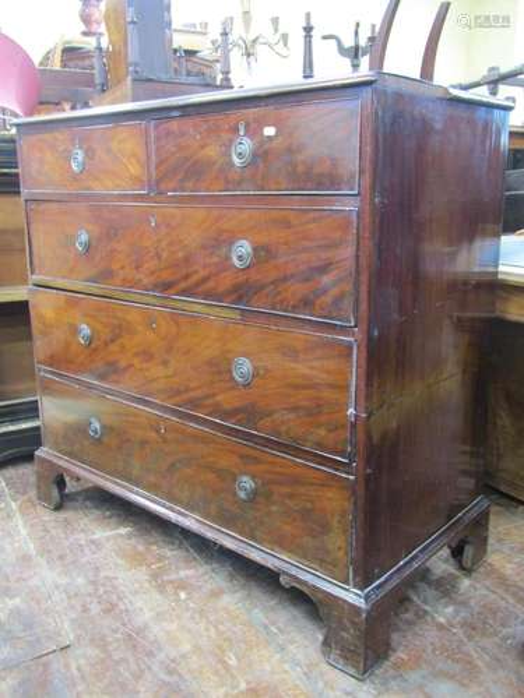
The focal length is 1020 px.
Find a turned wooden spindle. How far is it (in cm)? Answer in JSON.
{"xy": [308, 48], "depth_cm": 275.5}
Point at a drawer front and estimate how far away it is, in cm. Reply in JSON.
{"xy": [204, 253], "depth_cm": 266.2}
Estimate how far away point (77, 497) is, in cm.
348.8
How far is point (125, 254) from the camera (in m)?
2.893
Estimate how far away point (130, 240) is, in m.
2.865
